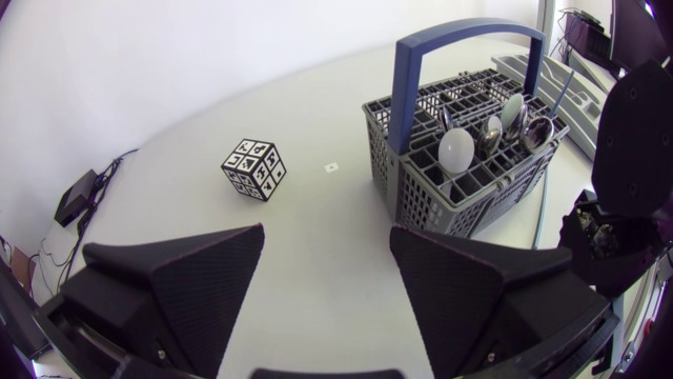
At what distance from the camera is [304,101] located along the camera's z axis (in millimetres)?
497

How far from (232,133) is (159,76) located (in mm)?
291

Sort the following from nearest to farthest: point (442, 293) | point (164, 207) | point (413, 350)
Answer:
point (442, 293)
point (413, 350)
point (164, 207)

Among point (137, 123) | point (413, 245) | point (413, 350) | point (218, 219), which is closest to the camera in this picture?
point (413, 245)

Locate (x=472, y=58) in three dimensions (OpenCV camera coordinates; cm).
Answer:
(41.8, -32.5, 53.4)

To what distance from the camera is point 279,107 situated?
0.501 m

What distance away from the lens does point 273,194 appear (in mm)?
340

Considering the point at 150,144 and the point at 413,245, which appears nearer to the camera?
the point at 413,245

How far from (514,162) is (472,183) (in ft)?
0.172

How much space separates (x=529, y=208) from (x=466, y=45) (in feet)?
2.027

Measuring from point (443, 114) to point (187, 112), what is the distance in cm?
64.2

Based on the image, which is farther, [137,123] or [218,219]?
[137,123]

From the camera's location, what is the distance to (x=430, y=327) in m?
0.071

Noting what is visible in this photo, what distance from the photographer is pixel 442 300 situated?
0.067m

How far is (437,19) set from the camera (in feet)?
2.076

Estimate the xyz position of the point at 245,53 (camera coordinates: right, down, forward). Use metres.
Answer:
(-0.209, -0.305, 0.535)

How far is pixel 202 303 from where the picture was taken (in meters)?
0.061

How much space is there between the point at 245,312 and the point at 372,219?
19.0 cm

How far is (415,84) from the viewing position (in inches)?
5.77

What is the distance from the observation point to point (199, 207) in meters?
0.351

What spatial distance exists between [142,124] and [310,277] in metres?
0.640

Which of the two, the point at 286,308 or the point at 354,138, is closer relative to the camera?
the point at 286,308

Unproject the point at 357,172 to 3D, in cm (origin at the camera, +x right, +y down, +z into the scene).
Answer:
(4.3, 0.0, 33.8)
